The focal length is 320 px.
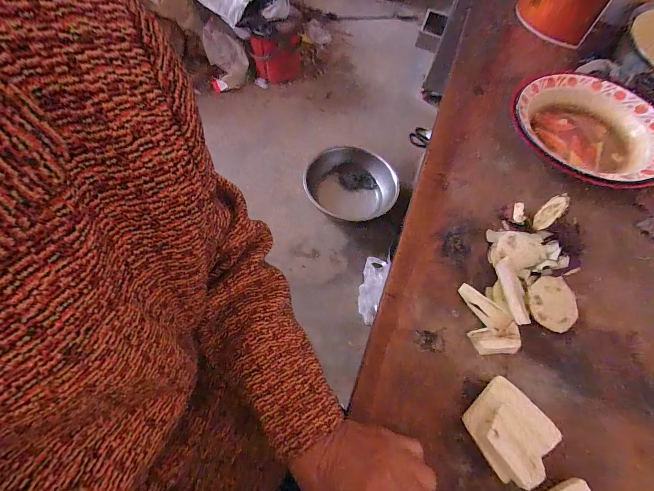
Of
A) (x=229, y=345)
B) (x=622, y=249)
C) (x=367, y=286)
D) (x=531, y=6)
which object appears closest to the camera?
(x=229, y=345)

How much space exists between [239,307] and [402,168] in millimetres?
1425

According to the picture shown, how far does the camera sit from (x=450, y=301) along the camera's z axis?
366mm

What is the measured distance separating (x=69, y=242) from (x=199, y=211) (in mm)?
73

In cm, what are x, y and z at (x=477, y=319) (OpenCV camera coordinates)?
(16.8, 8.2, 35.7)

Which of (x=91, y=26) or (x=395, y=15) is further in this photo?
(x=395, y=15)

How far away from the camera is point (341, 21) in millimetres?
1794

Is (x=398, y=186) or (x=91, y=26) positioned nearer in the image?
(x=91, y=26)

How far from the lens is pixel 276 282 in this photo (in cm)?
31.8

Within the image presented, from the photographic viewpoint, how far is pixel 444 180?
449 mm

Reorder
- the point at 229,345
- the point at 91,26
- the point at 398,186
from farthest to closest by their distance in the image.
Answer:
the point at 398,186, the point at 229,345, the point at 91,26

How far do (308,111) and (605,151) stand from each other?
1.172 metres

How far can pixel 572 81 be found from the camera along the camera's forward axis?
50.8 cm

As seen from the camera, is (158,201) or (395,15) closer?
(158,201)

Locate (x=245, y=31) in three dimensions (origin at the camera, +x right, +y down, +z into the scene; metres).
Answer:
(-0.311, -0.813, 1.214)

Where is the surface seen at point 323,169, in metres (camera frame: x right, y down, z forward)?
(-0.012, -0.289, 1.214)

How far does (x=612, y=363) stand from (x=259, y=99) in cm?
144.7

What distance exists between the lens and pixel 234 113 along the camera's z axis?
147.3cm

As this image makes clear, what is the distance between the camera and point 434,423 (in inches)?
11.95

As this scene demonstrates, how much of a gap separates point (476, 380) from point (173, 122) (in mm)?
348

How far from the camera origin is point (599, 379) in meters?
0.335

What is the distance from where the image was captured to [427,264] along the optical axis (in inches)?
15.30

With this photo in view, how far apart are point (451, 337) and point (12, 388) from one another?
0.343 meters
